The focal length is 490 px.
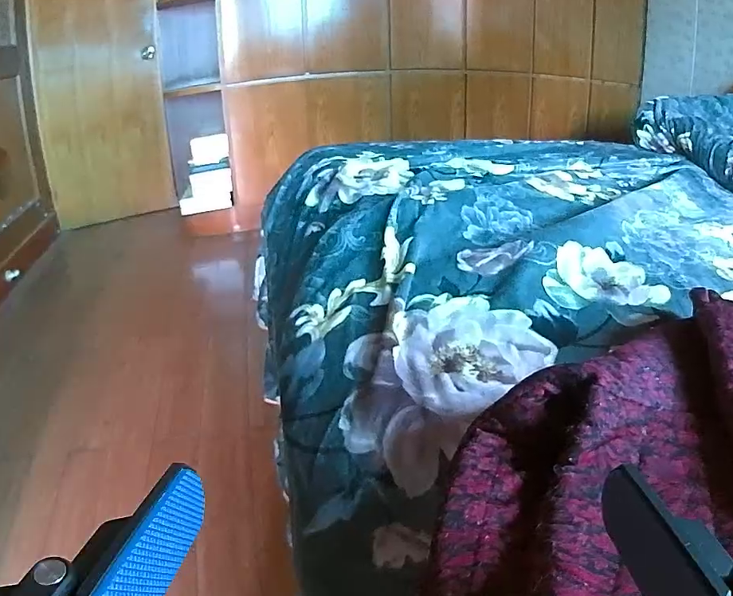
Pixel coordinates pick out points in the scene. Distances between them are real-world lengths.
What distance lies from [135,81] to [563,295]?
251.2 centimetres

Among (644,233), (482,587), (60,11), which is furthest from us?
(60,11)

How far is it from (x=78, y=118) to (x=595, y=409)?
9.305ft

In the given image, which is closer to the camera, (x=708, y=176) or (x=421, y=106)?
(x=708, y=176)

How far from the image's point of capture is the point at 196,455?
1.070 meters

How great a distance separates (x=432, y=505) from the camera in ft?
1.019

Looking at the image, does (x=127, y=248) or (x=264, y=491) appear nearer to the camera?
(x=264, y=491)

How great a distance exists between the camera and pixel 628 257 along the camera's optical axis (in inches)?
25.86

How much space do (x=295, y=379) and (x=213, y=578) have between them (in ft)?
1.925

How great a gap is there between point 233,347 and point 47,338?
0.759 metres

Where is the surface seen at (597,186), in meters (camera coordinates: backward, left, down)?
(-0.964, -0.496, -0.249)

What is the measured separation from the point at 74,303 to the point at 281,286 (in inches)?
57.69

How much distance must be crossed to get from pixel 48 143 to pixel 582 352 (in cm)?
287.2

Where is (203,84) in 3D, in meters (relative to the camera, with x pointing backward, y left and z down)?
(-1.998, 0.746, -0.969)

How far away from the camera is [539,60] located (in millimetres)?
2119

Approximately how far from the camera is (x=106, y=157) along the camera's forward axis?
2.376 metres

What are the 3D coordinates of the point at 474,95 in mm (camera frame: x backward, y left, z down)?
(-2152, -494, -968)

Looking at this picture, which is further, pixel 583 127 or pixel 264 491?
pixel 583 127

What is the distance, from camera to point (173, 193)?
2.546m

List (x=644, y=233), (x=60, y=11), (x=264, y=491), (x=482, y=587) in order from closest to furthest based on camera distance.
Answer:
(x=482, y=587) → (x=644, y=233) → (x=264, y=491) → (x=60, y=11)

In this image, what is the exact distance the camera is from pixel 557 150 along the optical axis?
4.013 feet

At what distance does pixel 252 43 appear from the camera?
1847 millimetres

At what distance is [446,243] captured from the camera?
68.0 cm
